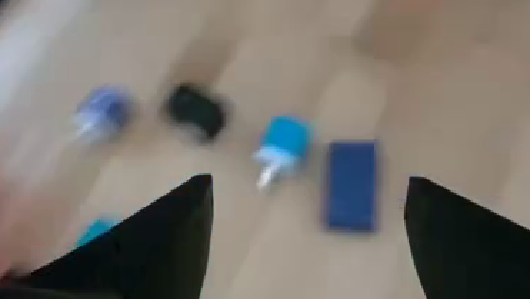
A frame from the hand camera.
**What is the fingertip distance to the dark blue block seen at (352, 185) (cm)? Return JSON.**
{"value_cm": 21.5}

